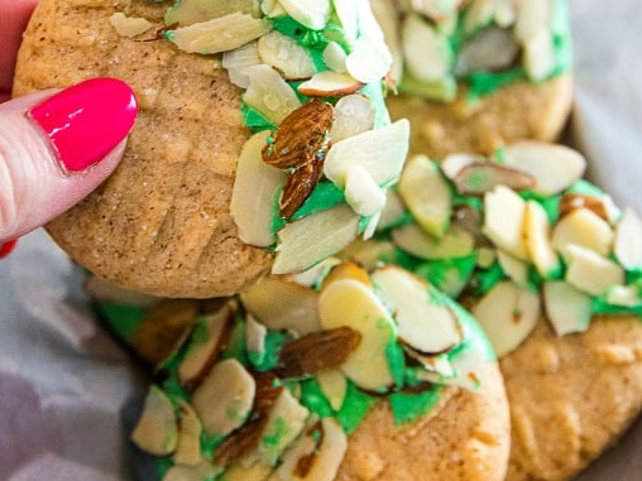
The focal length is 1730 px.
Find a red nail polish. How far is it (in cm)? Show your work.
Location: (86, 120)
Endpoints: (49, 142), (133, 94)
Size in the image = √((133 - 49)² + (142 - 94)²) = 97 px
Real size ≈ 1.5 cm
Depth = focal length × real size / size in the image = 1730 × 1.5 / 97 = 26.8 cm
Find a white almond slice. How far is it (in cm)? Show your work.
Location: (255, 192)
Endpoints: (254, 245), (257, 133)
Size in the image = √((257 - 254)² + (245 - 133)²) = 112 px
Real size ≈ 1.8 cm
Depth = focal length × real size / size in the image = 1730 × 1.8 / 112 = 27.8 cm
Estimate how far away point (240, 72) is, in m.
0.28
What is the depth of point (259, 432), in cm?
32.3
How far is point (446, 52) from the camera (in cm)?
36.2
